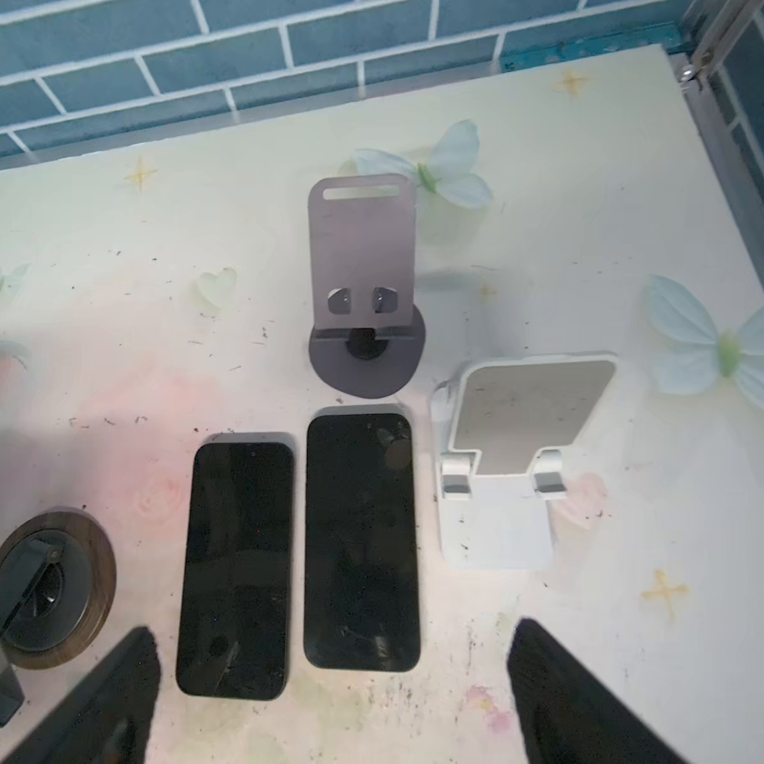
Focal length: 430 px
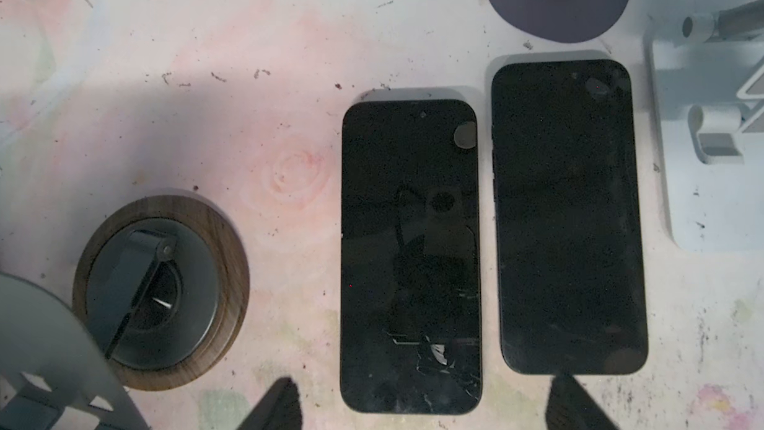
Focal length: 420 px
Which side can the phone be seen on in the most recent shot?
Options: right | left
right
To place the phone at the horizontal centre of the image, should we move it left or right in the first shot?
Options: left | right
right
